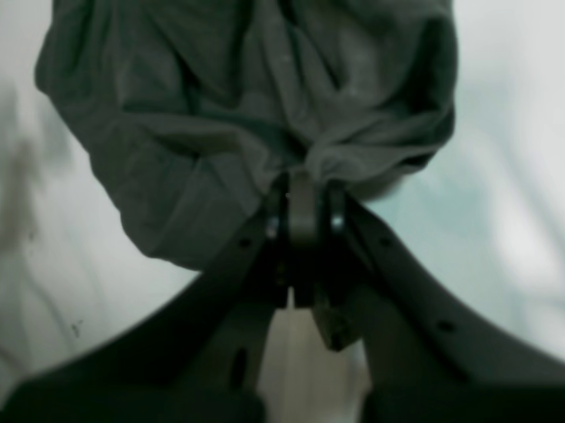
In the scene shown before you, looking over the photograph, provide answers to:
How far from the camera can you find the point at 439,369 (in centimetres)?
5.0

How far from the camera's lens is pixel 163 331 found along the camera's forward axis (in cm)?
5.9

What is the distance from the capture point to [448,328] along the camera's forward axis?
56mm

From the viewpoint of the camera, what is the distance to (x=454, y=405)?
36 mm

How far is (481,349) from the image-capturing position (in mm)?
50

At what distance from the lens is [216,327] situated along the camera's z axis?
6.0 cm

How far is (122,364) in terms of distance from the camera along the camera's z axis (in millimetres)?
53

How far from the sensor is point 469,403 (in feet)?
0.118

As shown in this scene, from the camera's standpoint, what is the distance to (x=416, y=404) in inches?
1.43
